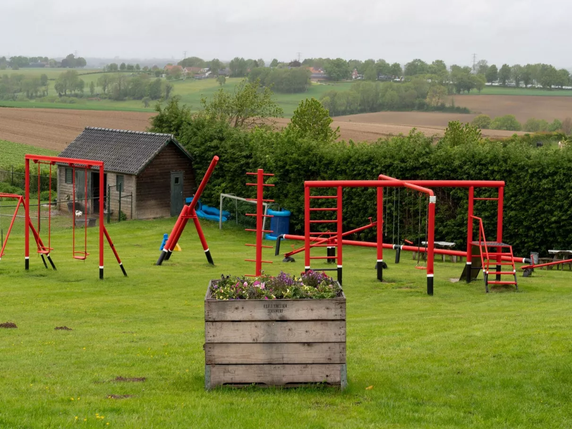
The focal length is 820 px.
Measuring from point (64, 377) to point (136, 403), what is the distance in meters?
1.79

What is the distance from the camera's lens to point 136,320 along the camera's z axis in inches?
623

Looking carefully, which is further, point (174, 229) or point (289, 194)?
point (289, 194)

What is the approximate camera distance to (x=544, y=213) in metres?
27.5

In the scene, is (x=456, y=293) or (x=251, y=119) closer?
(x=456, y=293)

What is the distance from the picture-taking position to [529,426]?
7.90 meters

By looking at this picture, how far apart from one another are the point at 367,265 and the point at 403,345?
1269 centimetres

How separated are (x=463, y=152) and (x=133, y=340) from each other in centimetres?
1897

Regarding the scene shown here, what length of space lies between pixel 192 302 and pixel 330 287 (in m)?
9.21

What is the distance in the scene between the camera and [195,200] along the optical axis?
23.3 meters

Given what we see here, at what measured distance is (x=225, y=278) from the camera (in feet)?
31.1

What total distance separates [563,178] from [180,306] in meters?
15.2

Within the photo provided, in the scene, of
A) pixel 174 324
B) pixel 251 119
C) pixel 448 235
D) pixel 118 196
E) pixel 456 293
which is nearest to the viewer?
pixel 174 324

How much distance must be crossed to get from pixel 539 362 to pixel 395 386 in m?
2.13

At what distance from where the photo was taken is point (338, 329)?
8.82m

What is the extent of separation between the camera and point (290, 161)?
32.8 m

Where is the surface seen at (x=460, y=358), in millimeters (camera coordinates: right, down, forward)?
(2257, 1870, 10792)

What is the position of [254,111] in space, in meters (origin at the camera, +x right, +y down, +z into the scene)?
(-2.13, -7.02, 56.07)

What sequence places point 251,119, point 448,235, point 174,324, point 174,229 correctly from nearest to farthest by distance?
point 174,324, point 174,229, point 448,235, point 251,119

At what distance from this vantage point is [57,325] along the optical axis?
49.1ft

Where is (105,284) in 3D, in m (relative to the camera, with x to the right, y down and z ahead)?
(-4.51, 1.75, 20.35)

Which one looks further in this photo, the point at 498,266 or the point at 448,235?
the point at 448,235

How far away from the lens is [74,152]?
123ft
